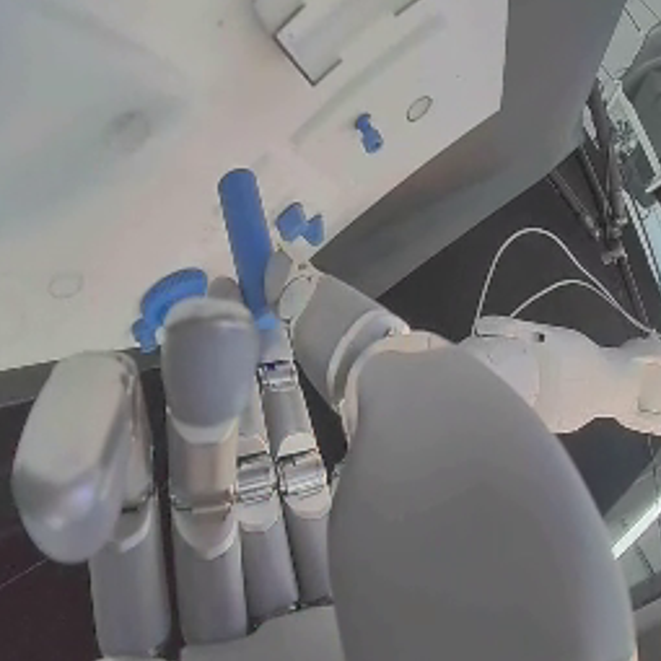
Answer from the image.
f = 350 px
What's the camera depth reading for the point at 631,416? 38.0 cm
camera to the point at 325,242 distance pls 39.3 cm
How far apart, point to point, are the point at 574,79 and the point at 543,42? 12.7 cm
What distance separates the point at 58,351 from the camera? 24.3 cm
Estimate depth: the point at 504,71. 25.5 cm
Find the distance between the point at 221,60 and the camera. 14.5 cm
